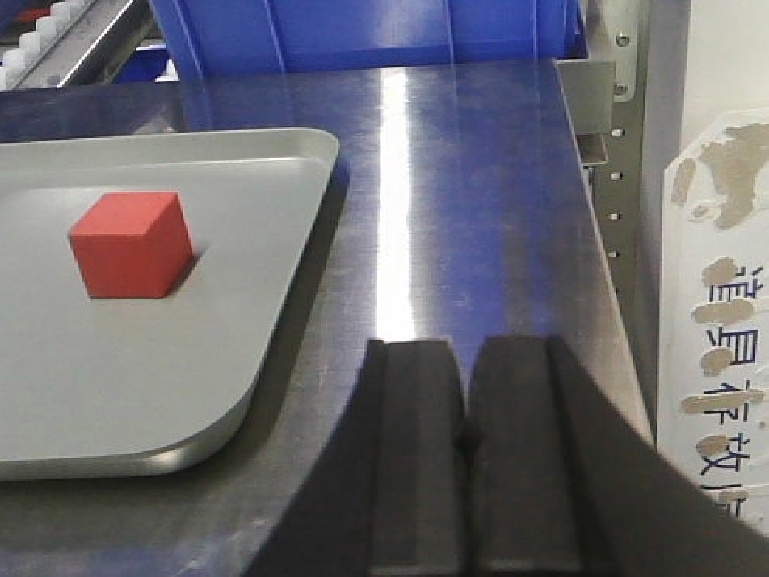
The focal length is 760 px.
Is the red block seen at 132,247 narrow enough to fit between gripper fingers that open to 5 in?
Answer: yes
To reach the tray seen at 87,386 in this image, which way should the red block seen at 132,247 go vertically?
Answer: down
